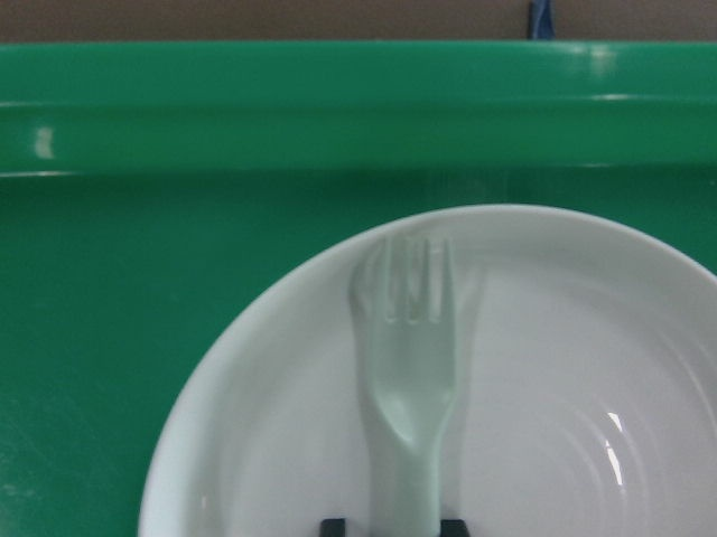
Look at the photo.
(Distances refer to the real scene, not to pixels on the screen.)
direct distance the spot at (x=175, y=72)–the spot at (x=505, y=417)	121 mm
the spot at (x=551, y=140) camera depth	139 mm
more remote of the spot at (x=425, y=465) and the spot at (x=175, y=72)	The spot at (x=425, y=465)
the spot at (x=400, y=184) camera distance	146 mm
